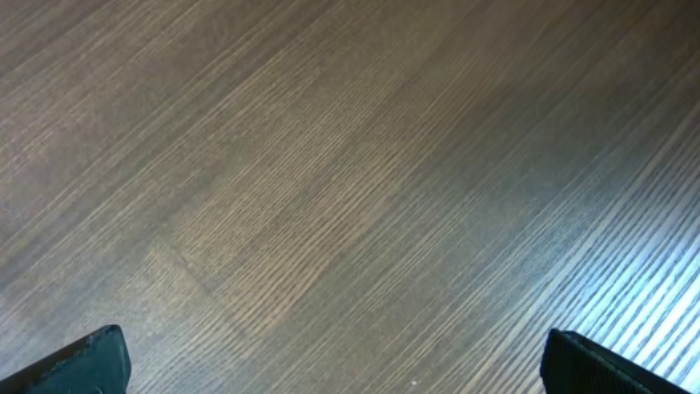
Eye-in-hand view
Checking: how far is the surface at (67, 44) from my camera right now? In centimetres, please. Answer in JSON. Answer: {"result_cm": 32.0}
The surface at (559, 169) is how far from the camera? In centimetres, please. Answer in JSON. Answer: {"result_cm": 31.5}
The surface at (563, 345) vs the surface at (415, 21): is the first one farther from the camera? Answer in JSON. Answer: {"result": false}
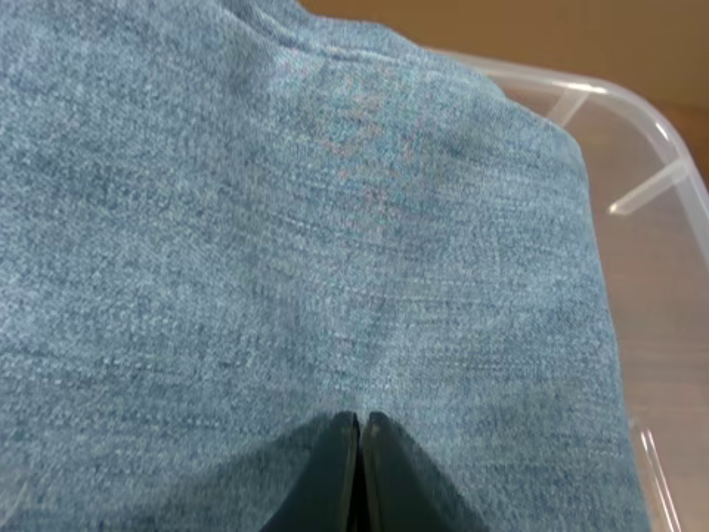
Checking: how far is the surface at (403, 22) from my camera right now? In centimetres, please. Answer in JSON. Answer: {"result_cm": 32.5}
The surface at (690, 282) is how far from the camera? In centimetres, please. Answer in JSON. Answer: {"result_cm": 31.5}
The surface at (507, 34) vs the surface at (671, 461): is the first one farther from the camera? Answer in JSON. Answer: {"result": true}
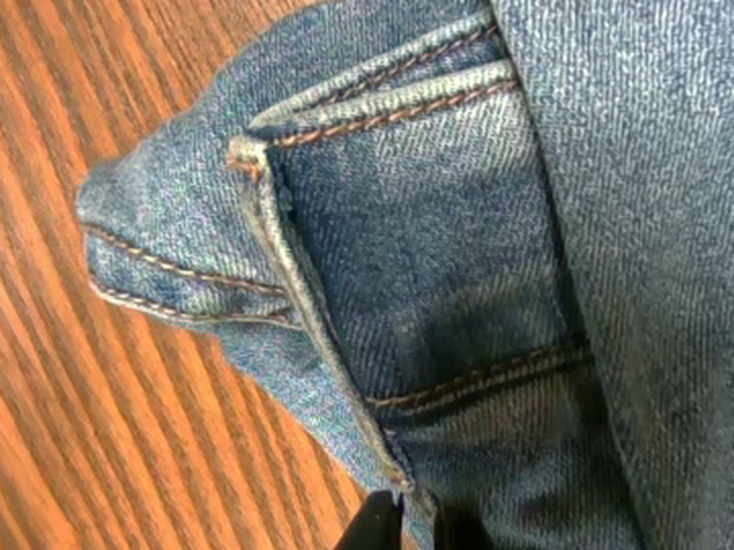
Checking: how far is the surface at (23, 426) from my camera right now? In centimetres, please. Answer in JSON. Answer: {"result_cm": 15.4}
The surface at (60, 265) is how far from the camera? In centimetres, please. Answer in JSON. Answer: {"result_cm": 14.5}
The surface at (158, 15) vs the surface at (561, 461): is the first one farther from the camera? Answer in JSON. Answer: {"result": true}
